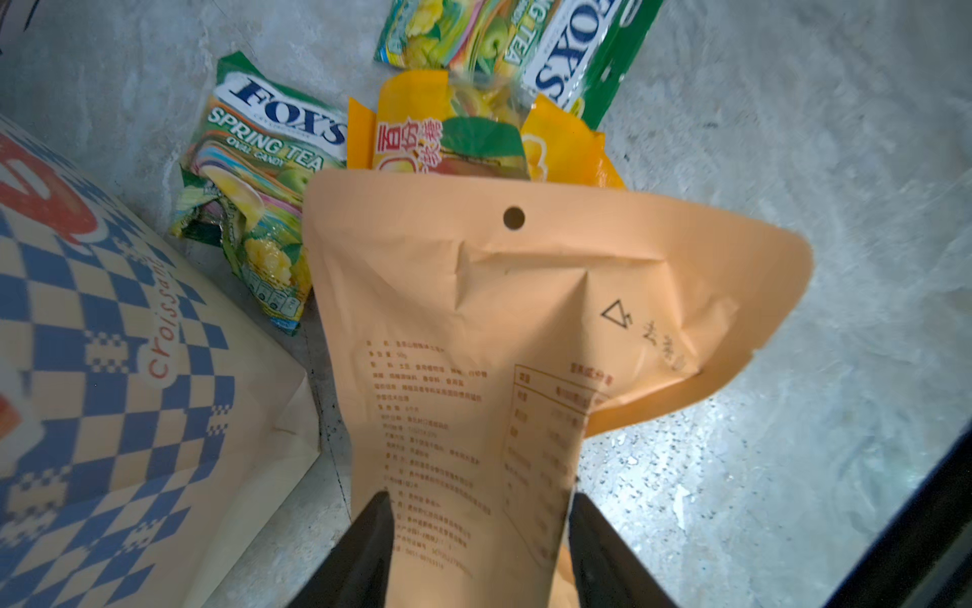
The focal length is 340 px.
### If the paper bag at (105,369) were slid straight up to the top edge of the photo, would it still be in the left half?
yes

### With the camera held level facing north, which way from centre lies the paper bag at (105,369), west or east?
west

